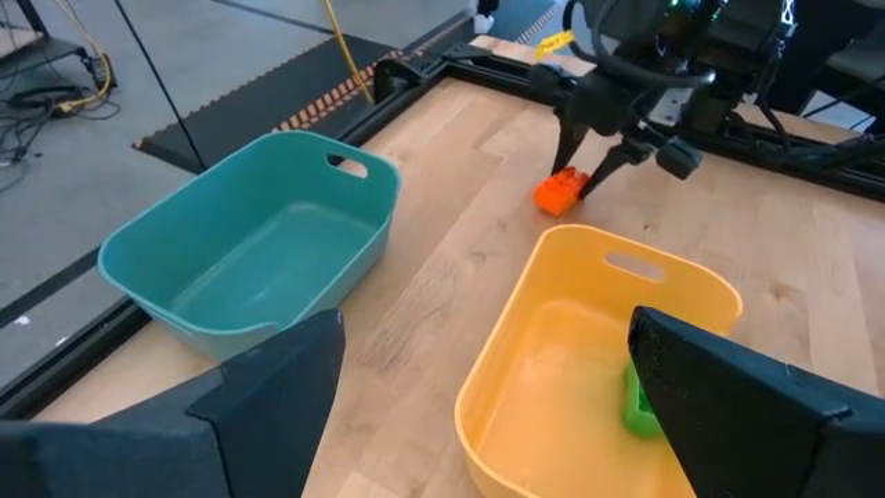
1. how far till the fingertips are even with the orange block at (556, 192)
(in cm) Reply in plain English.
The orange block at (556, 192) lies ahead of the gripper tips, along the gripper axis, by 35.6 centimetres.
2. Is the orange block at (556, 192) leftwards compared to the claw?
no
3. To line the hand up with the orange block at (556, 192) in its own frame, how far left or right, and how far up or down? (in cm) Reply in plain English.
Aligning the claw with the orange block at (556, 192) in the tool frame takes 10.2 centimetres right and 4.3 centimetres down.
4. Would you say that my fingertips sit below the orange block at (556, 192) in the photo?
Yes.
